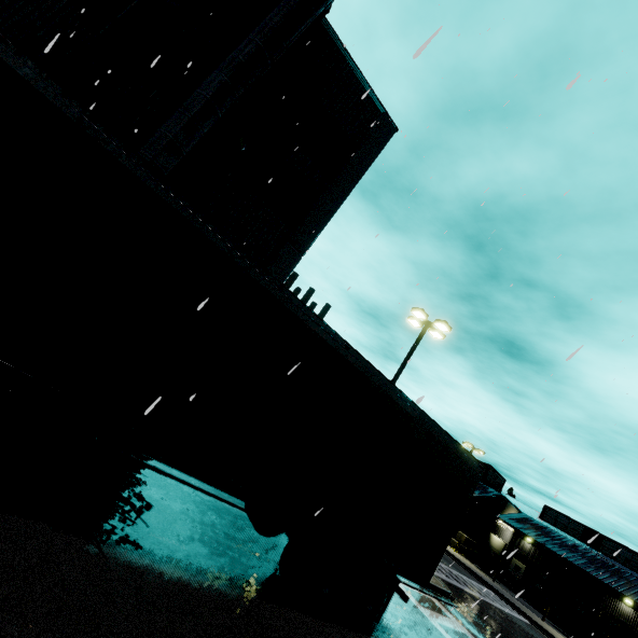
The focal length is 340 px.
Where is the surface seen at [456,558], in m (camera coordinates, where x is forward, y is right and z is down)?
(28.44, 11.17, 19.62)

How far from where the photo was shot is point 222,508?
7.53m

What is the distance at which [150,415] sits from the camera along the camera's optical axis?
4380 mm

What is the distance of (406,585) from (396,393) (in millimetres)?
9232

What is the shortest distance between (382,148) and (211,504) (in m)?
14.9

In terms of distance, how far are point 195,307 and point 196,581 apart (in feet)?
12.3

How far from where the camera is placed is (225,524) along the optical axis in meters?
6.90

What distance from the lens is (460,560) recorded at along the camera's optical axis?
92.4 feet

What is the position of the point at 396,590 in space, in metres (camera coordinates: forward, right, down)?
(7.51, 1.66, 5.89)

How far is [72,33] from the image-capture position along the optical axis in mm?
8758

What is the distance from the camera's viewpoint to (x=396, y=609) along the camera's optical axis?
28.9ft

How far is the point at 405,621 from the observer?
8496 mm

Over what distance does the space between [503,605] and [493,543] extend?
2232 centimetres

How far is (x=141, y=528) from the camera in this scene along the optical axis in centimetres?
495

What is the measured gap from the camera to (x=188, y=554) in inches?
201

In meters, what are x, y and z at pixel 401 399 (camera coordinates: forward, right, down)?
(6.52, 1.54, 1.52)
